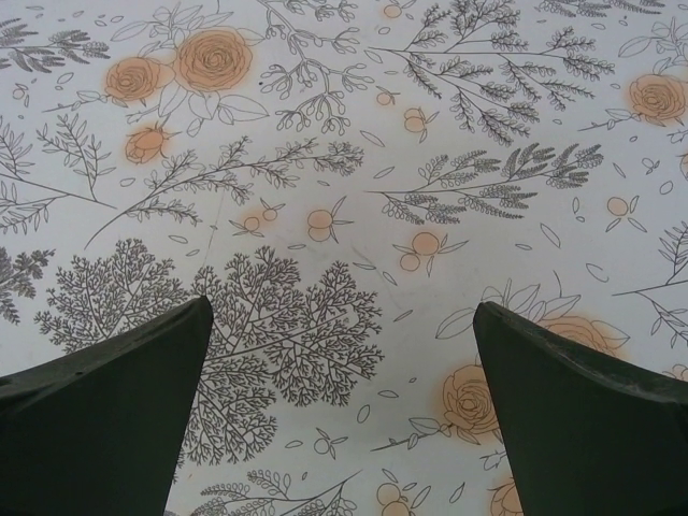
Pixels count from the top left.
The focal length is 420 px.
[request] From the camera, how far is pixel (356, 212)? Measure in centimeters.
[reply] 19.0 cm
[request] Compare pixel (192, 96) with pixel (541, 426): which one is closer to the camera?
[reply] pixel (541, 426)
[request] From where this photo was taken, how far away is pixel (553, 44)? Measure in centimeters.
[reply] 21.6 cm
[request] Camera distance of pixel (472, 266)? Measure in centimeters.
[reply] 18.3 cm
